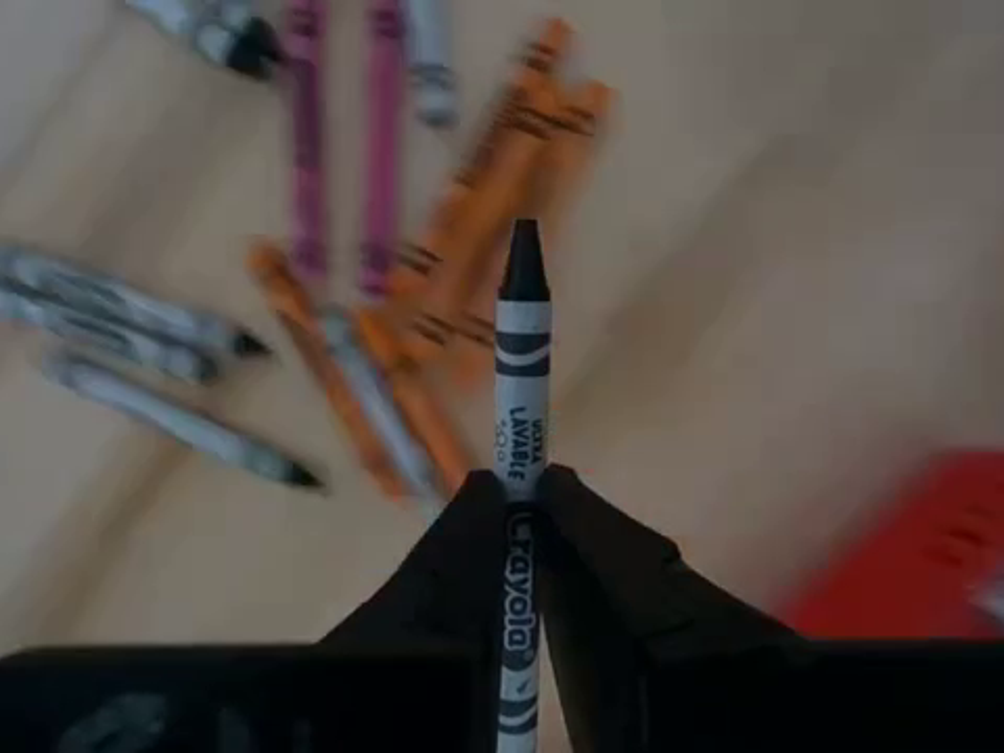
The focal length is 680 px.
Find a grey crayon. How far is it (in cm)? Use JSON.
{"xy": [231, 446], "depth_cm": 20.2}
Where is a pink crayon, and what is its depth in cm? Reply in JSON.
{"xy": [379, 222], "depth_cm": 18.6}
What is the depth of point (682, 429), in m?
0.20
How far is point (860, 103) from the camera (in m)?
0.18
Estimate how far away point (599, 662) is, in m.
0.07
